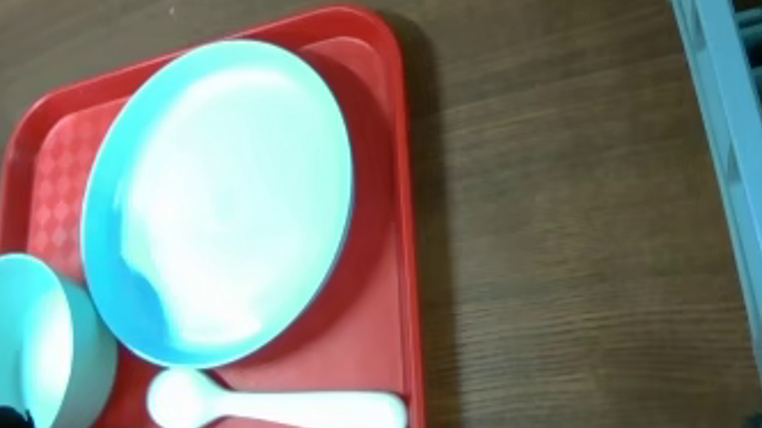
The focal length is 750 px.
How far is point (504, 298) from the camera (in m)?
0.343
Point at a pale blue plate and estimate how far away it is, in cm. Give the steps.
Pixel: (218, 197)
Edges: (216, 44), (216, 365)
Size in the image = 365 - 44 = 321 px
Real size ≈ 18.3 cm
Distance = focal length * real size / size in the image = 750 * 18.3 / 321 = 42.8 cm
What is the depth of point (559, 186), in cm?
34.6
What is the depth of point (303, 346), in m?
0.381
